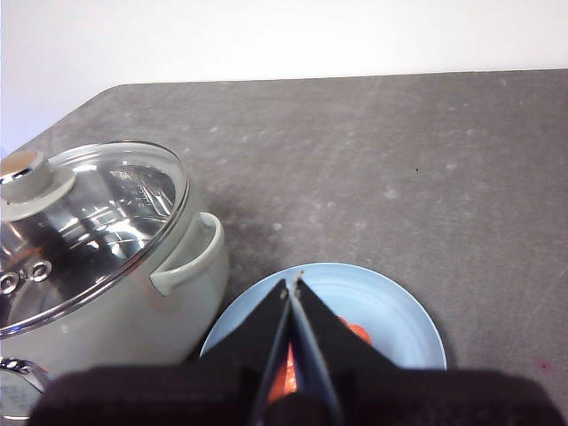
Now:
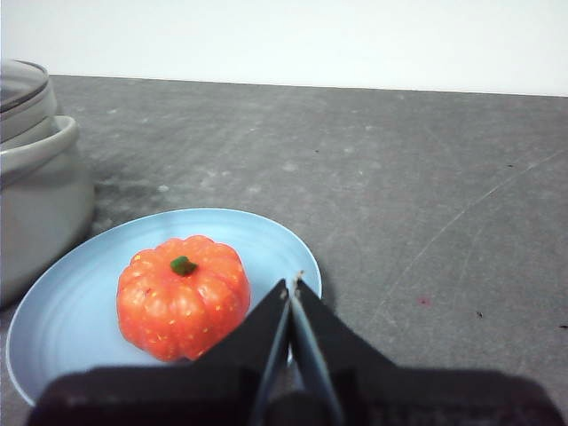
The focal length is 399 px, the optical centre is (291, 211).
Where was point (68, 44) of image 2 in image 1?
[160, 55]
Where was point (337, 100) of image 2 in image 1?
[432, 93]
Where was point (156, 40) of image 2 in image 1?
[241, 43]
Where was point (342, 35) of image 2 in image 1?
[434, 19]
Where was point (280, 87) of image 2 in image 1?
[368, 79]
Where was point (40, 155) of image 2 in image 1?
[202, 266]
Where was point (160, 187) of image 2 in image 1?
[274, 225]
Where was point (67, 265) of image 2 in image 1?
[221, 328]
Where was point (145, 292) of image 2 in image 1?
hidden
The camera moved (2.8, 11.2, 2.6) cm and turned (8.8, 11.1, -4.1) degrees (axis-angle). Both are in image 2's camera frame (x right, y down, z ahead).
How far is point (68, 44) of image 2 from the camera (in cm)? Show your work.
Same point in image 1: (160, 55)
Lens distortion: small
Corrected for the turn = (160, 55) rotated by (-8.8, -11.1, 4.1) degrees = (87, 101)
Disparity in y = 101 - 44 = 57 px
Pixels from centre = 101 - 211 = -110 px
Depth = (focal length × move down - pixels from centre × move ahead) / disparity = (399 × 11.2 - (-110) × 2.6) / 57 = (4468.8 - (-286)) / 57 = 4754.8 / 57 = 83.4 cm
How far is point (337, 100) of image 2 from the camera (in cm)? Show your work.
Same point in image 1: (432, 93)
Lens distortion: small
Corrected for the turn = (432, 93) rotated by (-8.8, -11.1, 4.1) degrees = (352, 168)
Disparity in y = 168 - 100 = 68 px
Pixels from centre = 168 - 211 = -43 px
Depth = (focal length × move down - pixels from centre × move ahead) / disparity = (399 × 11.2 - (-43) × 2.6) / 68 = (4468.8 - (-111.8)) / 68 = 4580.6 / 68 = 67.4 cm
